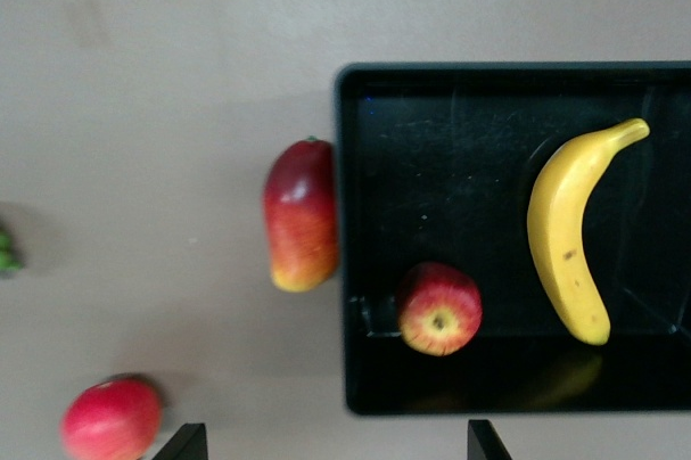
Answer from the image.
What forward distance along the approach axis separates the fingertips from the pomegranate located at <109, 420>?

about 20.6 cm

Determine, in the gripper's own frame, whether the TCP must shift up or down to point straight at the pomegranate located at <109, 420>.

down

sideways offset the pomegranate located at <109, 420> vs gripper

21.3 cm left

